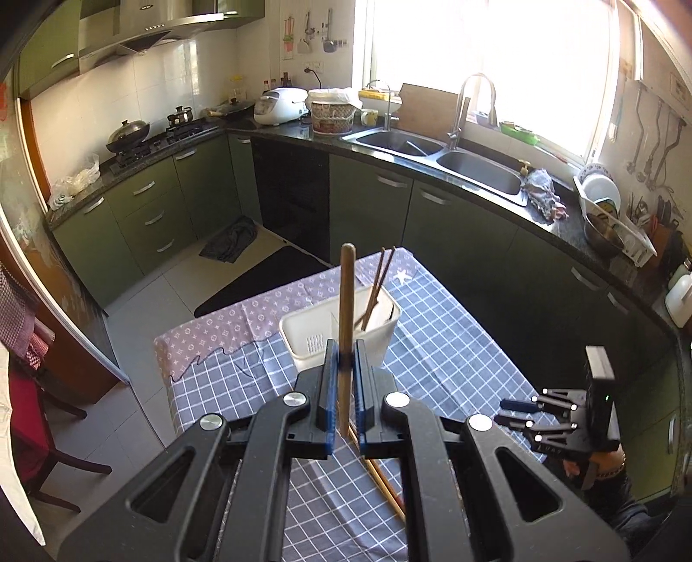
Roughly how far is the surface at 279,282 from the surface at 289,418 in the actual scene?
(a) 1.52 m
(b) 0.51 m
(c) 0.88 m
a
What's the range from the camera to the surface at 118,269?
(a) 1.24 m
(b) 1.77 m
a
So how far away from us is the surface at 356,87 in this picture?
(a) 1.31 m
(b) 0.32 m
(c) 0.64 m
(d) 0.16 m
a
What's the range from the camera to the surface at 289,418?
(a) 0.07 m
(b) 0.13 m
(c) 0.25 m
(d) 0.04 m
a
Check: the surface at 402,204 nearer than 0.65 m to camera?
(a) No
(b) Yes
a
